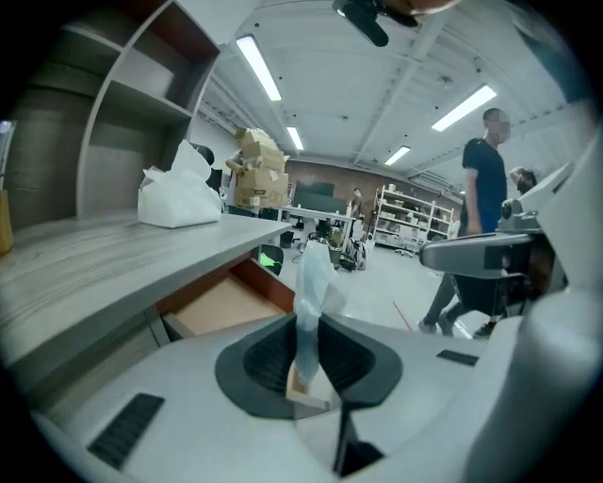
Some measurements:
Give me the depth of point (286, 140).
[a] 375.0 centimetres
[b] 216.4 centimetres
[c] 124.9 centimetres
[a] 375.0 centimetres
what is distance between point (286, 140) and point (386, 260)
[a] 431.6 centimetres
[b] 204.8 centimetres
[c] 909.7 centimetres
[a] 431.6 centimetres
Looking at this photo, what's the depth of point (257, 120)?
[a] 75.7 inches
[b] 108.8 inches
[b] 108.8 inches
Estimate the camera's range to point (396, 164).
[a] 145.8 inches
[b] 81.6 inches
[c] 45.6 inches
[a] 145.8 inches
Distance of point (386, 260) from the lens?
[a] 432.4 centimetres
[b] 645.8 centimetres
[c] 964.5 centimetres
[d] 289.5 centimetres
[d] 289.5 centimetres
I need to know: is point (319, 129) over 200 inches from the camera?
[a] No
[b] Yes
[a] No
